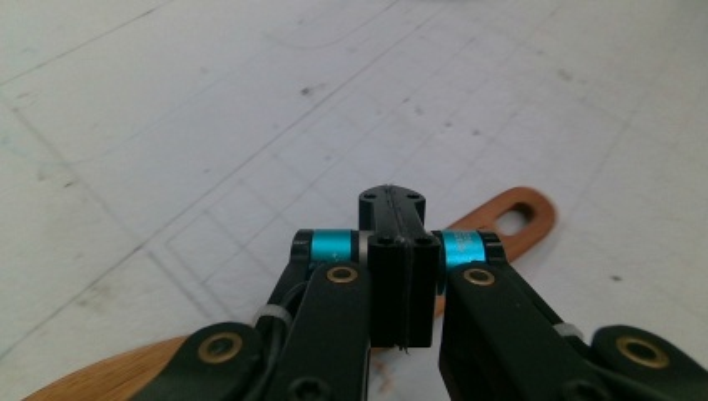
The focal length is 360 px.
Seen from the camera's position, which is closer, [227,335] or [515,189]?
[227,335]

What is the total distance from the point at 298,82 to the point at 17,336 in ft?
0.51

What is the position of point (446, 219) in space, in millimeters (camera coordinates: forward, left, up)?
(155, -40, -8)

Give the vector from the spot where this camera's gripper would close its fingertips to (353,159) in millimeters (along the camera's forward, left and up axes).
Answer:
(55, 10, 26)

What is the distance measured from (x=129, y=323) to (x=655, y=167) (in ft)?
0.78

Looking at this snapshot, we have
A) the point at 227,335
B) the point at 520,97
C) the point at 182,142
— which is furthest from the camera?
the point at 520,97

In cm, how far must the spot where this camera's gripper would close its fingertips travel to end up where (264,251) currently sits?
5.6

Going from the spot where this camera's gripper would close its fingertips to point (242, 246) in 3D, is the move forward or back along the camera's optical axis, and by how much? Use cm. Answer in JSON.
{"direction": "forward", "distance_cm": 3.2}

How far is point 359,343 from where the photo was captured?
52 millimetres

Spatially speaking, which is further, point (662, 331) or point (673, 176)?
point (673, 176)

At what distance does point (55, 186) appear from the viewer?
155 millimetres

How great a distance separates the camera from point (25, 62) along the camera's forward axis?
191mm

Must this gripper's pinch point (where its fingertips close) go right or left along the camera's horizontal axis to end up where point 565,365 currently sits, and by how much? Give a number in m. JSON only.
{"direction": "right", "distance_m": 0.018}

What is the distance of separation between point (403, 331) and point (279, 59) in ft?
0.56

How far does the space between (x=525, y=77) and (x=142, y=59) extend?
212mm

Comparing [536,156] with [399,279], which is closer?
[399,279]

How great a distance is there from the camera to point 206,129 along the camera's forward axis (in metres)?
0.17

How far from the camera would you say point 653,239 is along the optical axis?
155mm

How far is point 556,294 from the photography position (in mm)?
142

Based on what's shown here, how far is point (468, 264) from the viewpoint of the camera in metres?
0.07

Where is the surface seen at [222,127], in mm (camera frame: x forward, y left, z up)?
(175, 63, 35)

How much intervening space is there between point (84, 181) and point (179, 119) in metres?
0.05

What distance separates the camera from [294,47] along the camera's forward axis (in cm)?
20.6

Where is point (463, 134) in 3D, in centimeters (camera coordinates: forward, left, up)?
(18.0, -5.4, 3.3)

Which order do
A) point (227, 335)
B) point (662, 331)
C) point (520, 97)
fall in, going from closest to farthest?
point (227, 335) → point (662, 331) → point (520, 97)

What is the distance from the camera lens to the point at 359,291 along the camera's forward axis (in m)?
0.06

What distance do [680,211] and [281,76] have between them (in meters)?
0.20
